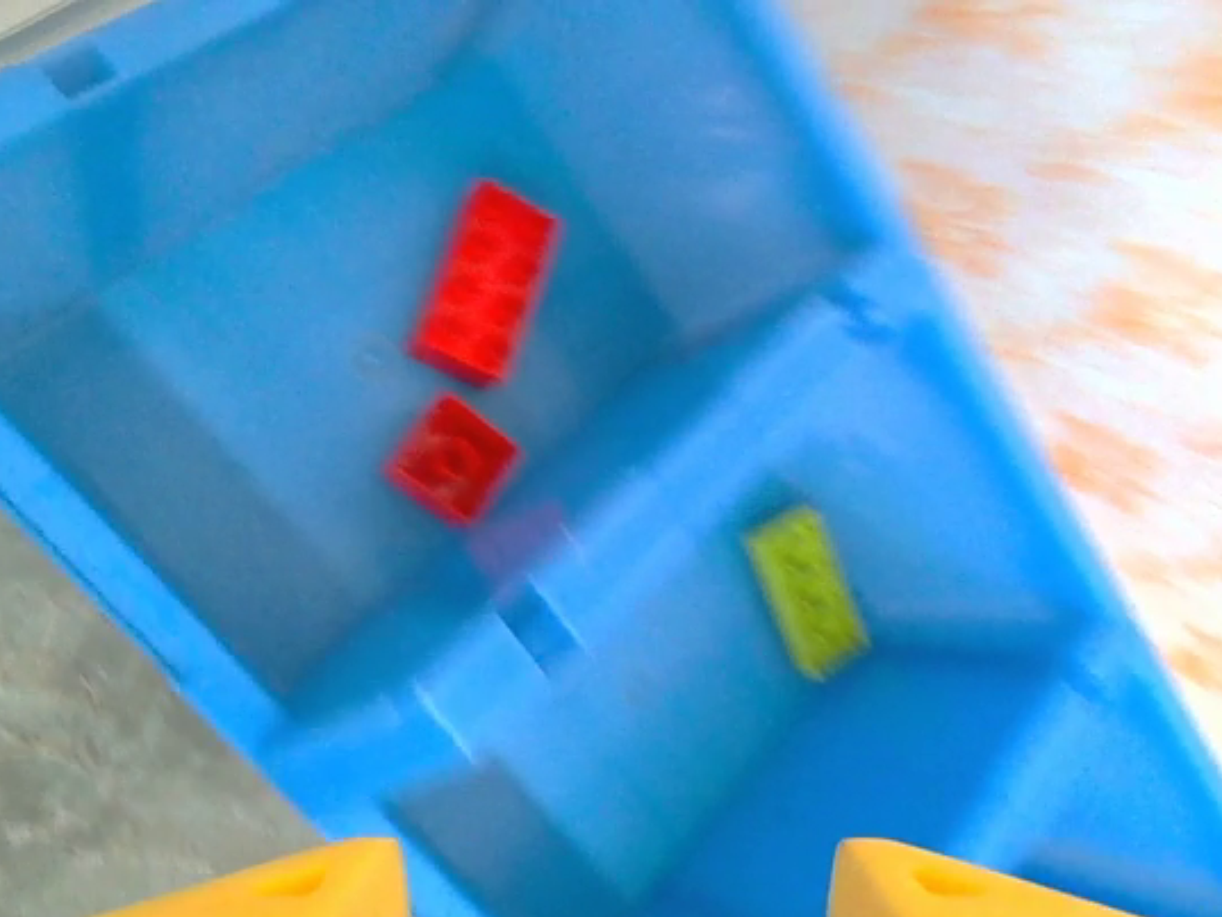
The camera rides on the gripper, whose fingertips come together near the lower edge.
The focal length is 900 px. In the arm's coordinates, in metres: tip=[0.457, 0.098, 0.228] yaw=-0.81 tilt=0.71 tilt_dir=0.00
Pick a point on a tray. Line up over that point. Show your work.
Tray: at (547, 626)
Where the gripper would land: (331, 717)
Gap right in the picture ≈ 0.043 m
Gap up in the picture ≈ 0.021 m
Picture right, in the arm's axes = (cos(yaw), sin(yaw)) = (cos(-0.81), sin(-0.81)) = (0.689, -0.724)
Picture up, in the arm's axes = (-sin(yaw), cos(yaw)) = (0.724, 0.689)
Move = gap right × picture right + gap up × picture up = 0.043 × (0.689, -0.724) + 0.021 × (0.724, 0.689) = (0.045, -0.017) m
Target = tip + move = (0.457, 0.098) + (0.045, -0.017) = (0.502, 0.081) m
Distance to move = √(0.045² + (-0.017)²) = 0.048 m
Lined up before moving (within 0.02 m)? 0.048 ≥ 0.02, so no
